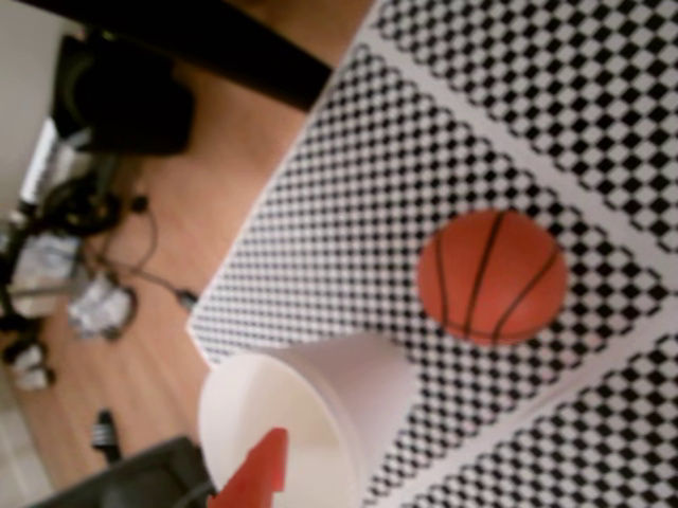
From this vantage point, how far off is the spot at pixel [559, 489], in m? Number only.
0.182
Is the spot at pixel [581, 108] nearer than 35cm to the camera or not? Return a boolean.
True
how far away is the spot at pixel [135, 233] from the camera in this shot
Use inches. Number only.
46.6
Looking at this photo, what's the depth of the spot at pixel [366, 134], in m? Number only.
0.219
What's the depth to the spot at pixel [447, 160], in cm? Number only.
19.5
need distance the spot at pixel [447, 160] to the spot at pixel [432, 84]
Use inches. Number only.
1.6
